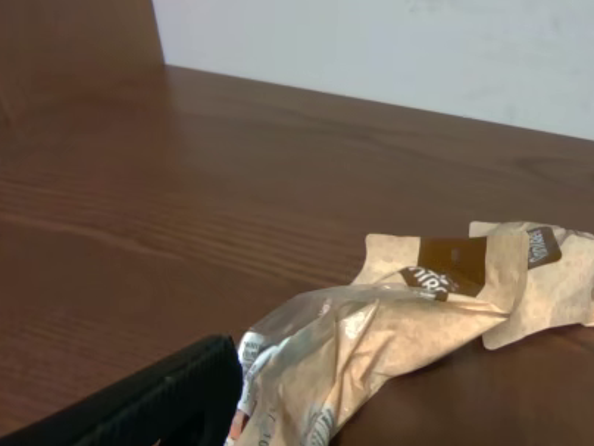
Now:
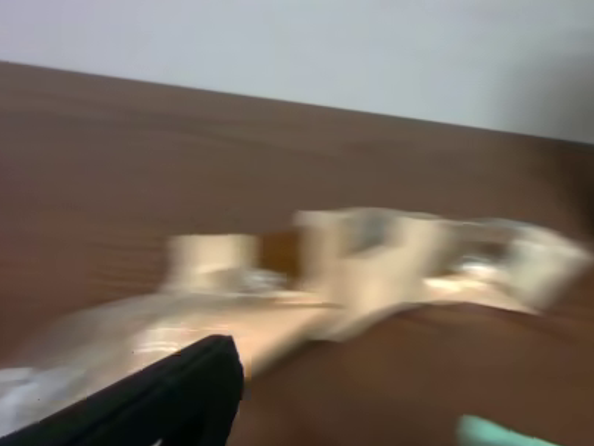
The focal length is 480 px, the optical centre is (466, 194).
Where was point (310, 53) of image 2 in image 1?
[477, 74]
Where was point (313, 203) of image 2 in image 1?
[478, 216]
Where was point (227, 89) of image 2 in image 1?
[401, 105]
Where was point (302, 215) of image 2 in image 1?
[474, 225]
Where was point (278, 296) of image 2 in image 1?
[452, 300]
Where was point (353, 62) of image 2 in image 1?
[517, 82]
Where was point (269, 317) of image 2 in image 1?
[446, 319]
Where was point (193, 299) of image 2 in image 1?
[386, 293]
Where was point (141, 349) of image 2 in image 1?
[344, 333]
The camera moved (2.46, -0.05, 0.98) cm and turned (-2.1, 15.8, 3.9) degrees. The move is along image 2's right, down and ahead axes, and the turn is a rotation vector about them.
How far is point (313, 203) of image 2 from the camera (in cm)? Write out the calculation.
In image 1: (478, 216)
Lens distortion: small
With the camera's turn undone = (478, 216) rotated by (2.1, -15.8, -3.9) degrees = (344, 202)
Disparity in x = 344 − 313 = 31 px
Pixels from centre = 344 − 466 = -122 px
Depth = (focal length × move right − pixels from centre × move ahead) ÷ disparity = (480 × 2.46 − (-122) × 0.98) ÷ 31 = (1180.8 − (-119.56)) ÷ 31 = 1300.36 ÷ 31 = 41.9 cm
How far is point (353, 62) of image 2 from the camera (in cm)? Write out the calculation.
In image 1: (517, 82)
Lens distortion: small
With the camera's turn undone = (517, 82) rotated by (2.1, -15.8, -3.9) degrees = (375, 63)
Disparity in x = 375 − 353 = 22 px
Pixels from centre = 375 − 466 = -91 px
Depth = (focal length × move right − pixels from centre × move ahead) ÷ disparity = (480 × 2.46 − (-91) × 0.98) ÷ 22 = (1180.8 − (-89.18)) ÷ 22 = 1269.98 ÷ 22 = 57.7 cm
